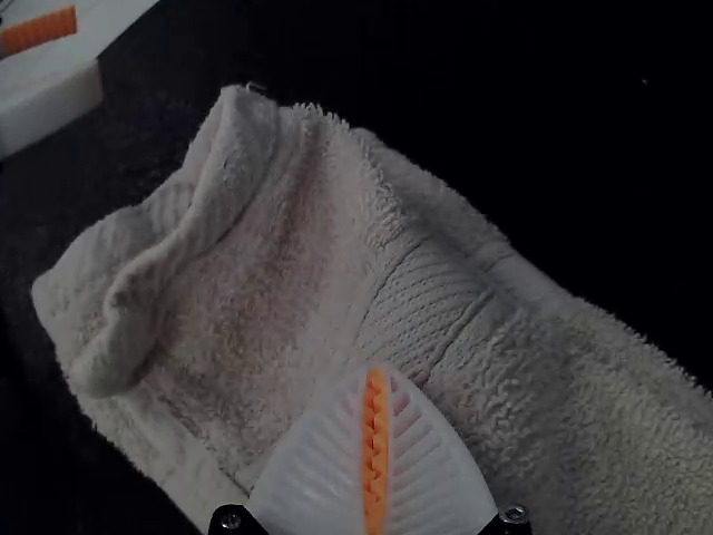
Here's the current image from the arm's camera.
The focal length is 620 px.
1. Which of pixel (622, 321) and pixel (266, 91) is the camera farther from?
pixel (266, 91)
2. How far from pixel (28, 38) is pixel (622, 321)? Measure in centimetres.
around 26.0 centimeters
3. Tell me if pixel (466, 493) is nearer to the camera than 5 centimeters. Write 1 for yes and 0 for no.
0
